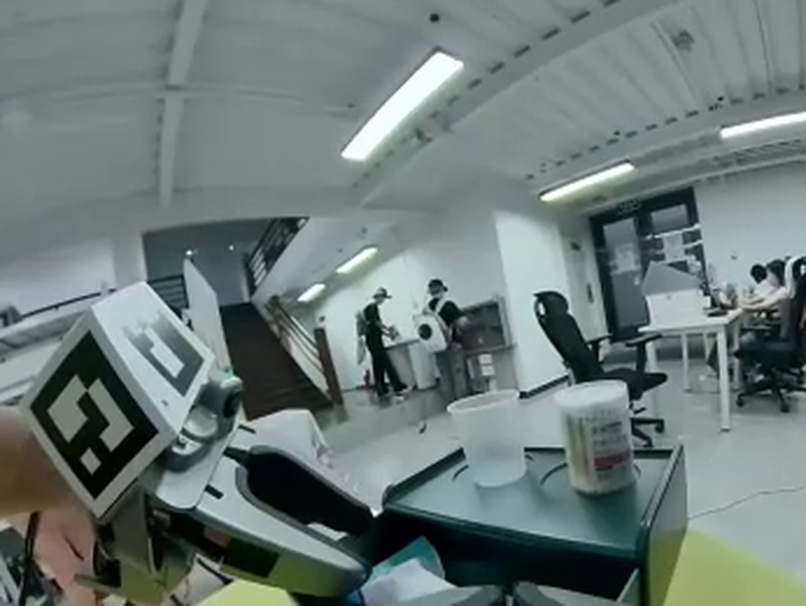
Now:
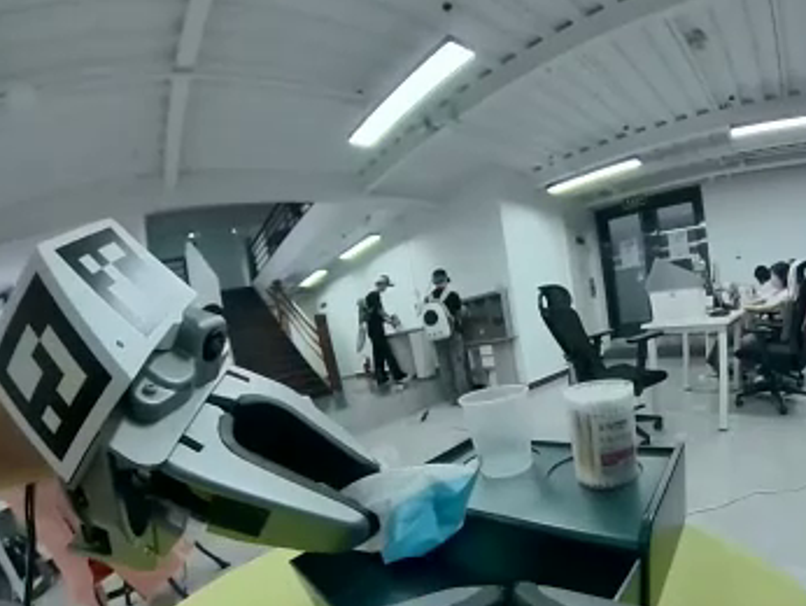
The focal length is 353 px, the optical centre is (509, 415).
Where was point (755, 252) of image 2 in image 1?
[751, 251]
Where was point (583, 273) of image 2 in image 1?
[579, 279]
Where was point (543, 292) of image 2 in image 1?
[540, 299]
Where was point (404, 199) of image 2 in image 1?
[398, 211]
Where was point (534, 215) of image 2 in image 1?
[529, 223]
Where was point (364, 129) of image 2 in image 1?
[357, 142]
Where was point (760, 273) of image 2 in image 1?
[756, 272]
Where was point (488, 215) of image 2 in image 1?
[482, 224]
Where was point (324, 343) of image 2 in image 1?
[324, 357]
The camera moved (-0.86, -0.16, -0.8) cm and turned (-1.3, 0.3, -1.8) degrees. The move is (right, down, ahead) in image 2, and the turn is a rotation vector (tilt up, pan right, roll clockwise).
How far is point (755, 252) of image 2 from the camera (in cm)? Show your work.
Same point in image 1: (751, 251)
Lens distortion: too large to triangulate
Estimated depth ≈ 441.5 cm
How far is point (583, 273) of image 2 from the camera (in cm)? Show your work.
Same point in image 1: (579, 279)
Lens distortion: small
Without the rotation = (579, 279) rotated by (1.3, -0.3, 1.8) degrees = (582, 272)
Parallax in x = 582 - 583 = -1 px, too small to triangulate
Estimated depth ≈ 538.6 cm
